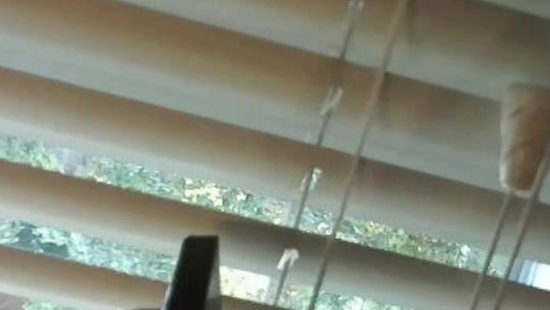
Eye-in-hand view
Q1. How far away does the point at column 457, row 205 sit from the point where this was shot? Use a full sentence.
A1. In camera coordinates, the point at column 457, row 205 has a depth of 19.0 centimeters.

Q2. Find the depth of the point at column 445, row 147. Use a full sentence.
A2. The camera is separated from the point at column 445, row 147 by 18.4 centimeters.

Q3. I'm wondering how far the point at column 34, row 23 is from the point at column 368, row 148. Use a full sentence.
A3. As the crow flies, the point at column 368, row 148 to the point at column 34, row 23 is 8.4 centimeters.

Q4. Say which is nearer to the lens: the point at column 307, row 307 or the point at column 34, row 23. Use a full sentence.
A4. Between the point at column 307, row 307 and the point at column 34, row 23, the one closer to the camera is the point at column 34, row 23.

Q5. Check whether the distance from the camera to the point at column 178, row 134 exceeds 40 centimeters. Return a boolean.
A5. False

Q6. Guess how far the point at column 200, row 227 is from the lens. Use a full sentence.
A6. The point at column 200, row 227 sits 18.6 centimeters from the camera.

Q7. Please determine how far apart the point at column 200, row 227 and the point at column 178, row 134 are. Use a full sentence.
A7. The segment joining the point at column 200, row 227 and the point at column 178, row 134 has a length of 2.4 centimeters.

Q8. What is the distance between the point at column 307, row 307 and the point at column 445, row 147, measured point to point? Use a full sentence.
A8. Taking depth into account, the point at column 307, row 307 and the point at column 445, row 147 are 5.6 centimeters apart.

